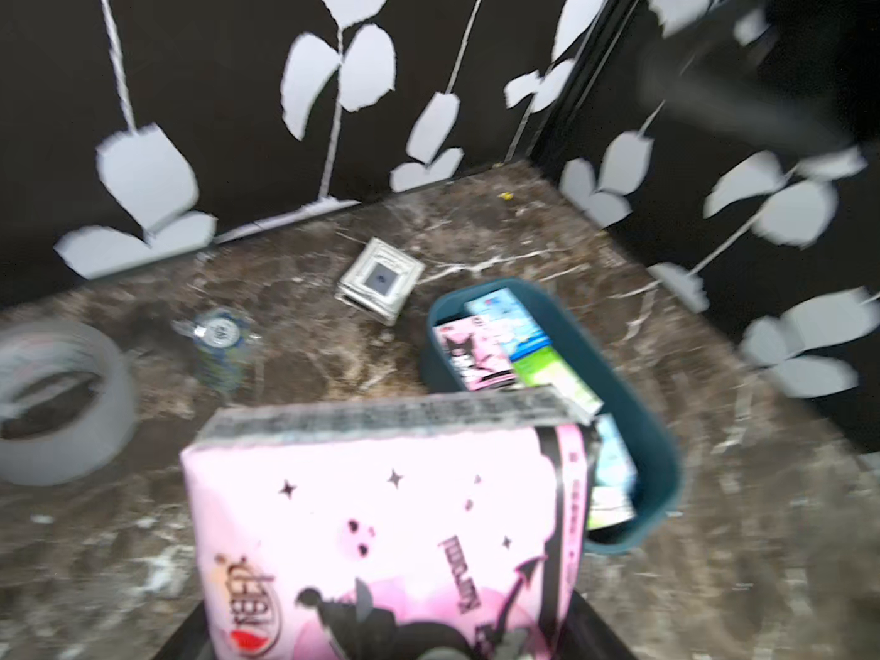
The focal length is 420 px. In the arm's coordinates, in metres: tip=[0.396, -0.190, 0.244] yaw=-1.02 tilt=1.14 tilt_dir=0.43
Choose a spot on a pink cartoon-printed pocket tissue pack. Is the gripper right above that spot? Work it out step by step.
Pink cartoon-printed pocket tissue pack: at (385, 555)
Spot straight below the gripper: (404, 604)
Offset right in the picture: about -0.011 m
Offset up in the picture: about 0.001 m
Picture right, in the arm's axes = (cos(yaw), sin(yaw)) = (cos(-1.02), sin(-1.02)) = (0.523, -0.852)
Picture up, in the arm's axes = (-sin(yaw), cos(yaw)) = (0.852, 0.523)
Move = offset right * picture right + offset up * picture up = -0.011 * (0.523, -0.852) + 0.001 * (0.852, 0.523) = (-0.005, 0.010) m
Target = tip + move = (0.396, -0.190) + (-0.005, 0.010) = (0.391, -0.180) m
Distance to move = sqrt((-0.005)^2 + 0.010^2) = 0.011 m
Lined up (within 0.02 m)? 0.011 < 0.02, so yes
